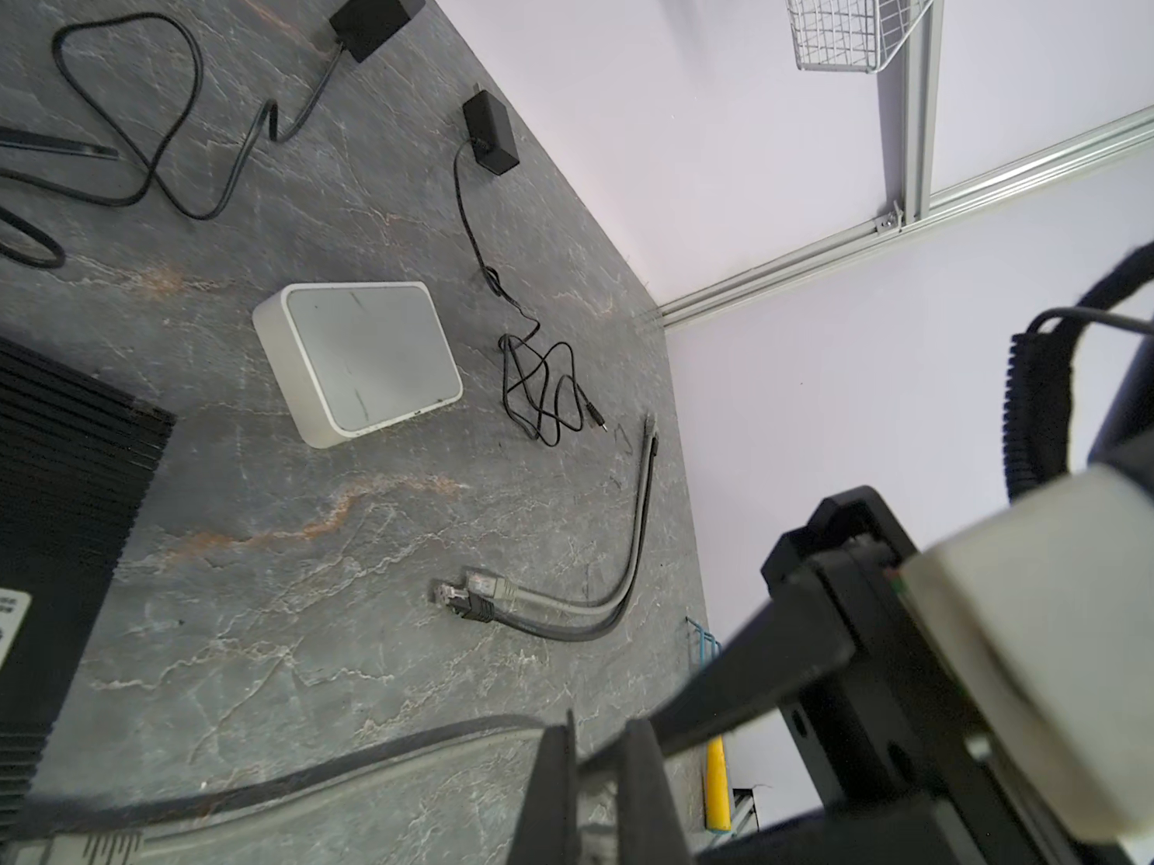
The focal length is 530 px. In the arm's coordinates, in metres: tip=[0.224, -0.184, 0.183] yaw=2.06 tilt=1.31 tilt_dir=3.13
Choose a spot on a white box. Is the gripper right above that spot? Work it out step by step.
White box: pixel (355, 341)
Where the gripper would land: (100, 785)
Offset right in the picture ≈ 0.023 m
Offset up in the picture ≈ 0.179 m
Picture right, in the arm's axes = (cos(yaw), sin(yaw)) = (cos(2.06), sin(2.06)) = (-0.470, 0.883)
Picture up, in the arm's axes = (-sin(yaw), cos(yaw)) = (-0.883, -0.470)
Move = offset right × picture right + offset up × picture up = 0.023 × (-0.470, 0.883) + 0.179 × (-0.883, -0.470) = (-0.169, -0.064) m
Target = tip + move = (0.224, -0.184) + (-0.169, -0.064) = (0.055, -0.248) m
Length of the move = √((-0.169)² + (-0.064)²) = 0.181 m
Lined up (within 0.02 m)? 0.181 ≥ 0.02, so no
